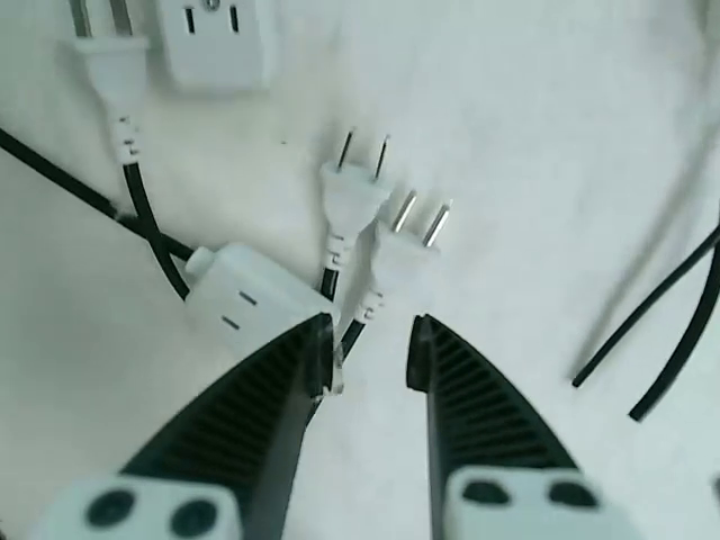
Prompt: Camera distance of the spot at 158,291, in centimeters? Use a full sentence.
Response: In camera coordinates, the spot at 158,291 has a depth of 19.7 cm.

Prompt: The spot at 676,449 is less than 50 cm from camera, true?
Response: yes

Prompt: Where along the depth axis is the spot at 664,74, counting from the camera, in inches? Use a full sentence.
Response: In this image, the depth of the spot at 664,74 is roughly 6.3 in.

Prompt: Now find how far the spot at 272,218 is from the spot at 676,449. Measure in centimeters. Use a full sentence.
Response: The spot at 676,449 and the spot at 272,218 sit about 20.2 cm from each other.

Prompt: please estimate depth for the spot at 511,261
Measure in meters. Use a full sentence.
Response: The range from the camera to the spot at 511,261 is 0.188 m.

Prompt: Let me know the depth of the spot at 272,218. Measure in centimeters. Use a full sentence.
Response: The spot at 272,218 lies at roughly 18.3 cm from the camera.

